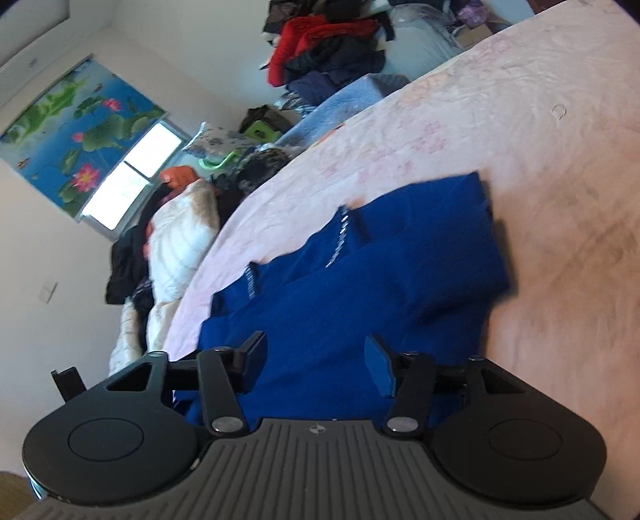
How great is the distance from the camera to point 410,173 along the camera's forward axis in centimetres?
28.2

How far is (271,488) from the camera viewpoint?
0.129 feet

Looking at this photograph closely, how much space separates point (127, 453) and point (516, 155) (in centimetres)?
27.2

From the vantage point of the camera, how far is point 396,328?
0.596 ft

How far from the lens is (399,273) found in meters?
0.203

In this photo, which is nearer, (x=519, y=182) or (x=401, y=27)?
(x=519, y=182)

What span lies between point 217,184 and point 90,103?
193.3 centimetres

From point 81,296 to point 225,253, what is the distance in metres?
1.765

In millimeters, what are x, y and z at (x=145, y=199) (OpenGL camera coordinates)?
(-1335, 538, -2014)

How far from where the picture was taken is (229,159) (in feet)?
6.443

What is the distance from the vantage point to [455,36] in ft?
3.608

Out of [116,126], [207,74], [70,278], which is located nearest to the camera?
[70,278]

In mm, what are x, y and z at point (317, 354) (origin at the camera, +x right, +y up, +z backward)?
(1, -63, -214)

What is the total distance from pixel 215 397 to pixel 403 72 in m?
1.646

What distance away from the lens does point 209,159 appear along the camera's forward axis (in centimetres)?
202.4

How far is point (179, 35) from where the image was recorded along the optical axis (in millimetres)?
1839

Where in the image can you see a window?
(132, 176)
